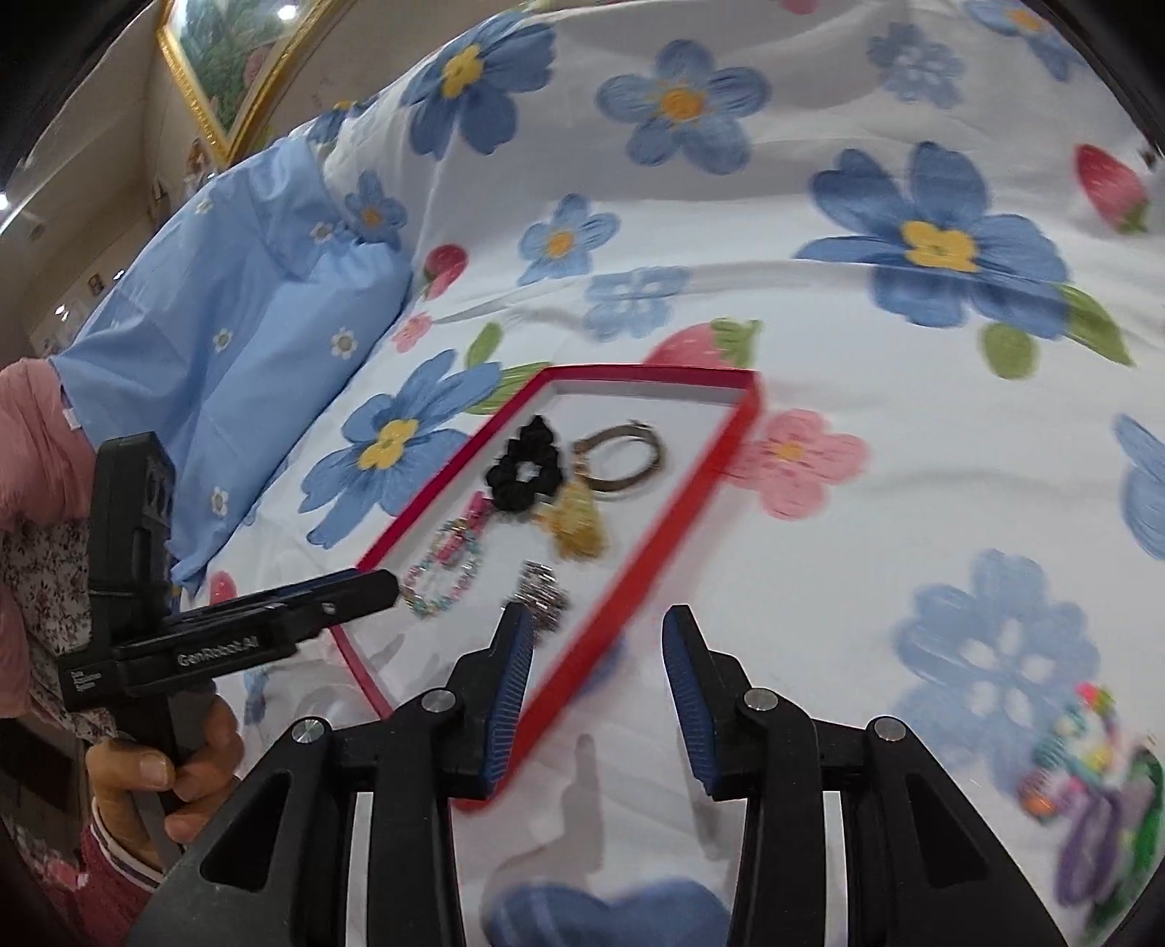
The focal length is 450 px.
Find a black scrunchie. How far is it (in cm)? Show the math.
Pixel: (536, 449)
Edge pixels: (487, 484), (557, 450)
Span in the image = sqrt((557 - 487)^2 + (484 - 450)^2) = 78 px
Real span: about 5.6 cm
Depth = focal length * real span / span in the image = 450 * 5.6 / 78 = 32.3 cm
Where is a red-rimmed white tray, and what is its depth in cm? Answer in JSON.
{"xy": [701, 412], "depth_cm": 29.4}
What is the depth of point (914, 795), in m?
0.050
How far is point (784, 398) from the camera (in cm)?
26.5
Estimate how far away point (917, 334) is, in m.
0.237
